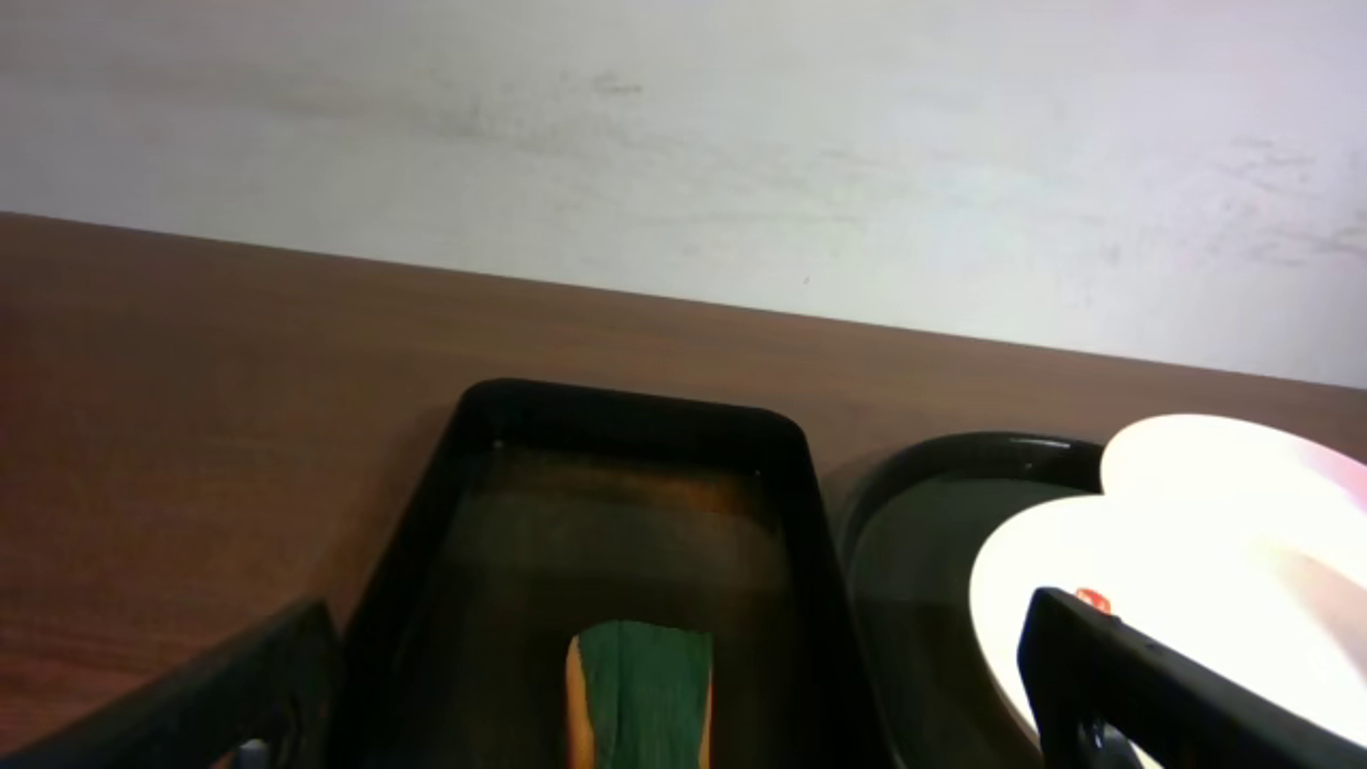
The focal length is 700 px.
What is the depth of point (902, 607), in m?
0.334
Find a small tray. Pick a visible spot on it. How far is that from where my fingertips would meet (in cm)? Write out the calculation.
Where the fingertips would meet: pixel (678, 631), depth ≈ 9.5 cm
Small tray: pixel (614, 505), depth ≈ 36.5 cm
Forward = object depth - fingertip depth = 36.5 - 9.5 = 27.0 cm
Right of the fingertips ≈ -3.6 cm
Down from the fingertips ≈ 2.9 cm
Distance = √(forward² + right² + down²) = √(27.0² + (-3.6)² + 2.9²) = 27.4 cm
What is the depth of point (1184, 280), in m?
0.629
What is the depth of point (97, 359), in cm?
41.5
